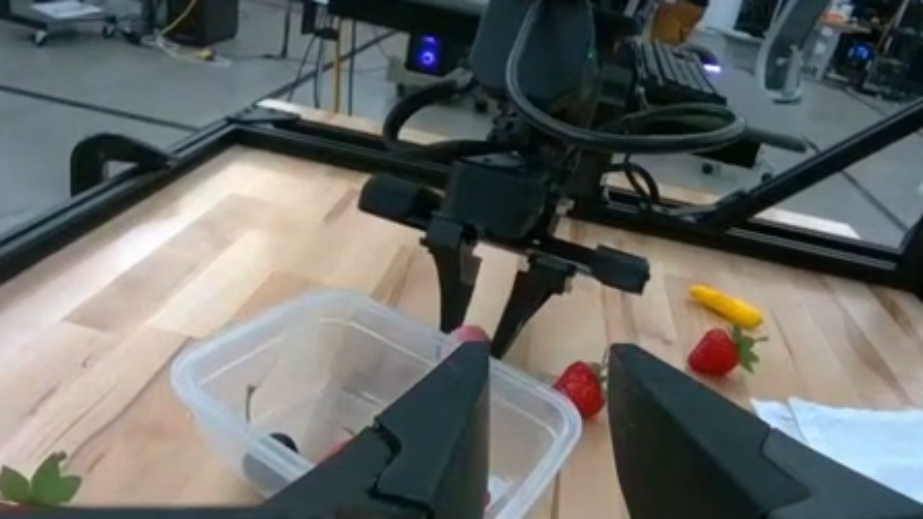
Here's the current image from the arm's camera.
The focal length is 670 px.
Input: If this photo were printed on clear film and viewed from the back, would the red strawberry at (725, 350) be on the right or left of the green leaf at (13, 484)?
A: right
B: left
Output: B: left
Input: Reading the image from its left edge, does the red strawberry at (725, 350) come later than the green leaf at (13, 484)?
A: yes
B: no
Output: A: yes
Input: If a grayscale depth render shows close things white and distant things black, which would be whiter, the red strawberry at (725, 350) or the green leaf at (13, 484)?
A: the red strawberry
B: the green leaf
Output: B: the green leaf
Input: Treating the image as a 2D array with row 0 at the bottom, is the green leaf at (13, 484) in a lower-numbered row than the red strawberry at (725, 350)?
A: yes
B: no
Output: A: yes
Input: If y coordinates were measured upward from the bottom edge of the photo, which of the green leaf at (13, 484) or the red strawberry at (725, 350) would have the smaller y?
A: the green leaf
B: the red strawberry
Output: A: the green leaf
